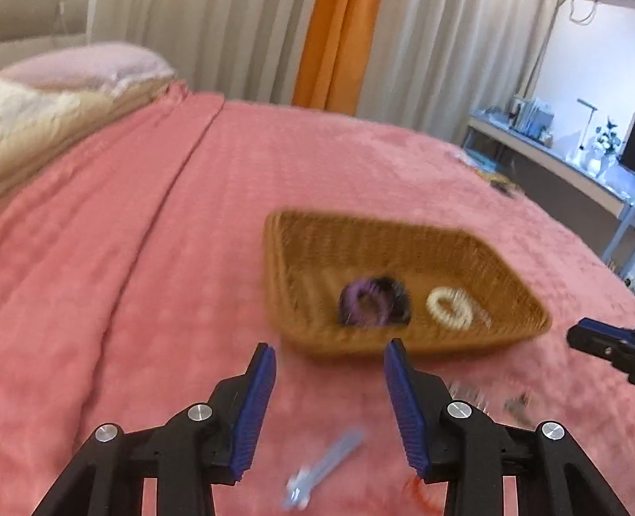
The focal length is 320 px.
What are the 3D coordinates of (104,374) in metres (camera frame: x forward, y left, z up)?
(0.199, 0.166, -0.088)

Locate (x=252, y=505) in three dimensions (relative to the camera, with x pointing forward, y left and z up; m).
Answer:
(0.153, 0.042, -0.150)

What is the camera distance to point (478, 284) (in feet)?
1.239

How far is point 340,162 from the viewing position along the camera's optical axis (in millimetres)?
738

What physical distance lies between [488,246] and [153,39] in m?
2.089

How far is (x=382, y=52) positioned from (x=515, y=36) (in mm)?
1131

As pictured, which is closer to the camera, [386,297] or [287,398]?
[287,398]

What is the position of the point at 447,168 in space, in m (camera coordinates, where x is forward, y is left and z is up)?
(0.961, -0.416, 0.292)

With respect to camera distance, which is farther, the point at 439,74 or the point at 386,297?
the point at 439,74

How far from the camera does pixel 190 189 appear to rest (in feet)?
1.564

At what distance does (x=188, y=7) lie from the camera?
4.497 ft

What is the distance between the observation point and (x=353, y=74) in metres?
1.799

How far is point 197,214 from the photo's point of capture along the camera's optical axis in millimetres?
421

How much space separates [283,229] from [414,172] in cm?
58.3

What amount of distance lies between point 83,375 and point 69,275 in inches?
5.02

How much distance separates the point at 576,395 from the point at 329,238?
0.356 m

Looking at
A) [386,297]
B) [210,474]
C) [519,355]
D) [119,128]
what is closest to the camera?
[210,474]

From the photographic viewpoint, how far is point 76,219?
33.1cm

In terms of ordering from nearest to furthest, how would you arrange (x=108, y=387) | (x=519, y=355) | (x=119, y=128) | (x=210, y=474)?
(x=210, y=474) < (x=108, y=387) < (x=519, y=355) < (x=119, y=128)

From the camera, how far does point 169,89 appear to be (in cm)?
102.7

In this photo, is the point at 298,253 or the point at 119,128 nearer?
the point at 298,253

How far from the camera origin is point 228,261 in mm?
350

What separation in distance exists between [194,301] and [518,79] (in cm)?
272.4
